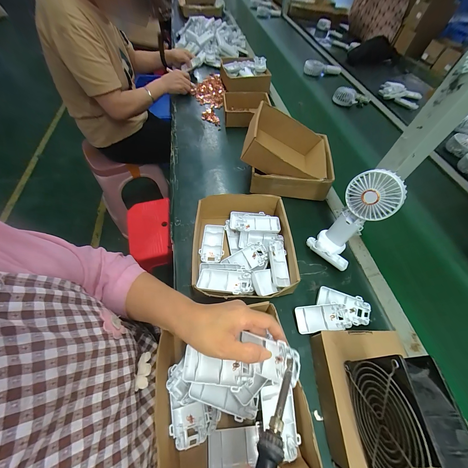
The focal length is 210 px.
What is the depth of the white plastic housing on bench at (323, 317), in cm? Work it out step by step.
Edges: (296, 321), (349, 315)
True span ≈ 9.8 cm
Span in pixels = √((349 − 296)² + (321 − 315)²) = 53 px
Depth = focal length × true span / span in pixels = 210 × 9.8 / 53 = 38.8 cm
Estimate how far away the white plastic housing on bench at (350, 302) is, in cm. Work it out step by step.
Edges: (319, 289), (370, 318)
True span ≈ 11.3 cm
Span in pixels = √((370 − 319)² + (318 − 289)²) = 59 px
Depth = focal length × true span / span in pixels = 210 × 11.3 / 59 = 40.2 cm
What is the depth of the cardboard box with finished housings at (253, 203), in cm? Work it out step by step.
Edges: (191, 255), (296, 256)
True span ≈ 22.1 cm
Span in pixels = √((296 − 191)² + (256 − 255)²) = 105 px
Depth = focal length × true span / span in pixels = 210 × 22.1 / 105 = 44.2 cm
